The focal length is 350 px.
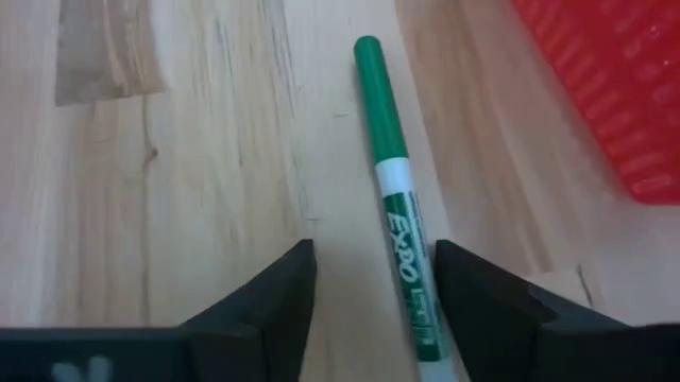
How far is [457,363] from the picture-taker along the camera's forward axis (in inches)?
3.57

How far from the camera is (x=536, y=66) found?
4.28 inches

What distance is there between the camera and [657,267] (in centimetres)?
9.6

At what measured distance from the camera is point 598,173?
0.102 metres

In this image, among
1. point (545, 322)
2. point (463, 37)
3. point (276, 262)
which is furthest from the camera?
point (463, 37)

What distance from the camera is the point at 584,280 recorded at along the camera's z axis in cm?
9.5

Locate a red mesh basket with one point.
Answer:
[610,86]

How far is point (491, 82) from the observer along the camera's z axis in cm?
10.7

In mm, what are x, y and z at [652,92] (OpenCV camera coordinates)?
(85, -27, 93)

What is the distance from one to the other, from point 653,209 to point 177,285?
0.136 m

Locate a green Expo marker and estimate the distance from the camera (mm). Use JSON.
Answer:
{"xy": [395, 212], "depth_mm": 90}

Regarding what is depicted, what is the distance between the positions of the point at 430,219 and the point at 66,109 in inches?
4.32

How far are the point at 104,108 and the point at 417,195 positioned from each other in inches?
3.69

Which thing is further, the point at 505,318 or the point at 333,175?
the point at 333,175

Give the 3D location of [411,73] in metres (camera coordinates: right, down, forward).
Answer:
(0.022, -0.037, 0.107)

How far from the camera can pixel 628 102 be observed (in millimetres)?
100

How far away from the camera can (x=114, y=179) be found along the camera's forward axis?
94mm

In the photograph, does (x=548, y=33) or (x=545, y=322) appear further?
(x=548, y=33)

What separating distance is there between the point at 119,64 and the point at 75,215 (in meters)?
0.047
